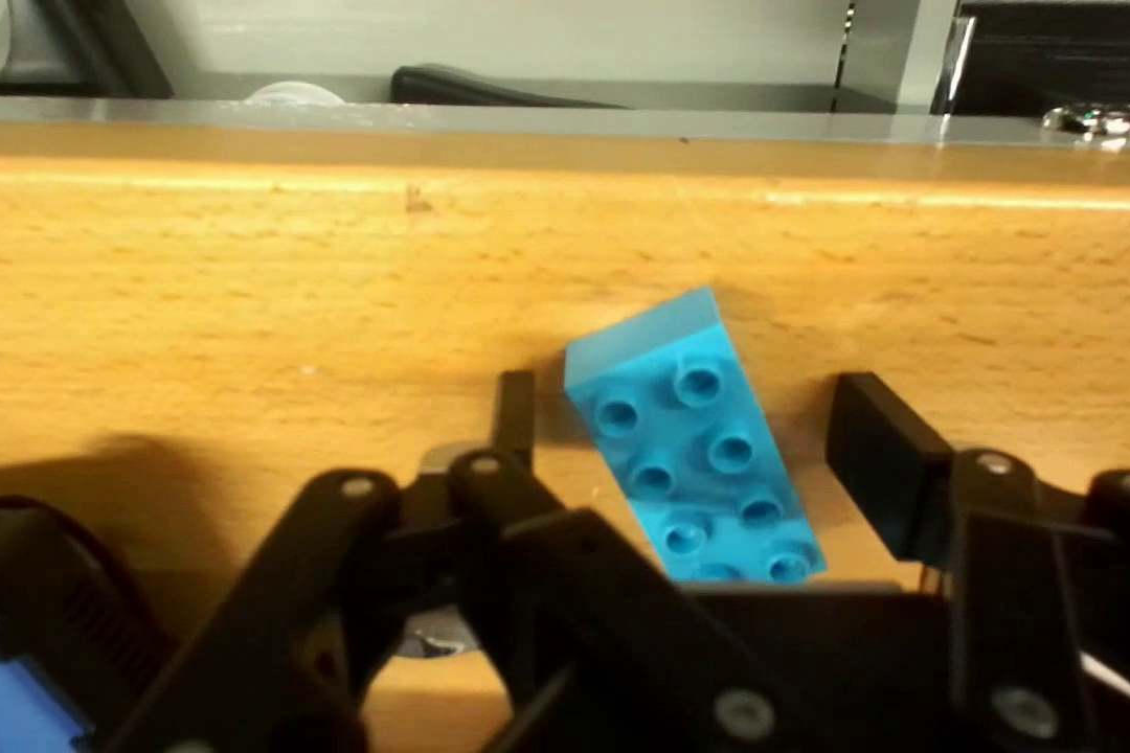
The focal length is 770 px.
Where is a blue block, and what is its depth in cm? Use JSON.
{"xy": [657, 383], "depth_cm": 15.0}
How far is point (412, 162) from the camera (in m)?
0.152
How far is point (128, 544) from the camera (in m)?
0.209
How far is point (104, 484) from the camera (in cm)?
19.7
